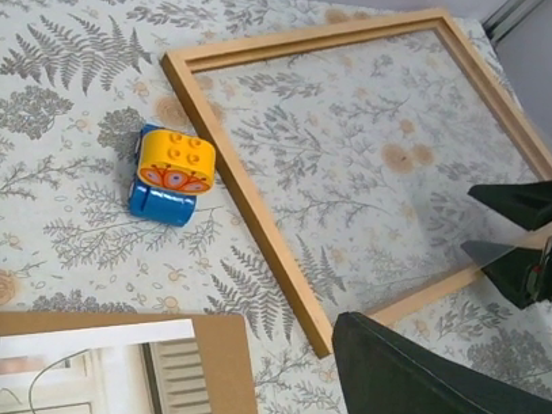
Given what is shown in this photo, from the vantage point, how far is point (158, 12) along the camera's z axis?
0.64 m

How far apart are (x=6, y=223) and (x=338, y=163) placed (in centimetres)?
35.1

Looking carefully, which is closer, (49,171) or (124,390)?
(124,390)

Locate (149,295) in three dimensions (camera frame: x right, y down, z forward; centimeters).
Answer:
(-10.6, 7.4, 47.7)

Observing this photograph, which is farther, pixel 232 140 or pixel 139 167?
pixel 232 140

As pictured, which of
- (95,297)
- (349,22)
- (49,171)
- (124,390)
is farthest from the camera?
(349,22)

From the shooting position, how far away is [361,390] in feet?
0.43

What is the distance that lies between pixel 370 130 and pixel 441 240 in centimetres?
14.5

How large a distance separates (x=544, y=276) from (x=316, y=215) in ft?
0.68

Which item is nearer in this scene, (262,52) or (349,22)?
(262,52)

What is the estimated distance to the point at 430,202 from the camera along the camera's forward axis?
681 millimetres

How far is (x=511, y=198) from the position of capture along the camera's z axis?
1.884ft

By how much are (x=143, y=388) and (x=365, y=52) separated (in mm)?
507

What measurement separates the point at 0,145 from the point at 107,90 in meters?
0.12

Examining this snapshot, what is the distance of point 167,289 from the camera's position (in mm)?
486

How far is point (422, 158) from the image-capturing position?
71.2 cm

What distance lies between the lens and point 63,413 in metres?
0.40

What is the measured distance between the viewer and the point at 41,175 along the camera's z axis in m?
0.48

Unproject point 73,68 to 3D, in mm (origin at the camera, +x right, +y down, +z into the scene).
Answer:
(-196, -135, 551)

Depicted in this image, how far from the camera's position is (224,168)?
0.56 meters

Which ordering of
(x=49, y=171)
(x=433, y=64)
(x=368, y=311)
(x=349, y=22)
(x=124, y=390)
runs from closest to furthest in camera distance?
(x=124, y=390)
(x=49, y=171)
(x=368, y=311)
(x=349, y=22)
(x=433, y=64)

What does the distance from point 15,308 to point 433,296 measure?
0.40m

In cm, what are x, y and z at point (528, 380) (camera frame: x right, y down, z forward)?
(24.9, 17.5, 62.1)
